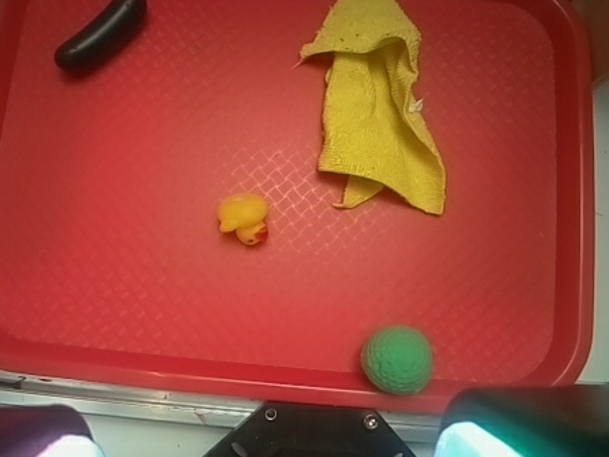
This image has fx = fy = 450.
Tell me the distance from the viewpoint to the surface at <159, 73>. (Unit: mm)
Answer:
303 mm.
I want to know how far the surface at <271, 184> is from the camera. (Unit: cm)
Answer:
29.6 cm.
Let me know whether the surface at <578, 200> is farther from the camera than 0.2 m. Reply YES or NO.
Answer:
YES.
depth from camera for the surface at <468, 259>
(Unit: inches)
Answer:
11.8 in.
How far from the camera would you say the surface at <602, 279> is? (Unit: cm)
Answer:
31.7 cm.
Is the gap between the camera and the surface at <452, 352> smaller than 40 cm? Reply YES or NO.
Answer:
YES.
